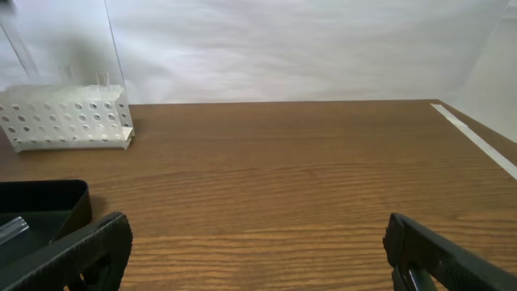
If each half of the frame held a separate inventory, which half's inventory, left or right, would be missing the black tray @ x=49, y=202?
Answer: Right
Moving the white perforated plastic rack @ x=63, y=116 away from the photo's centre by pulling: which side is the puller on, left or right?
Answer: Left
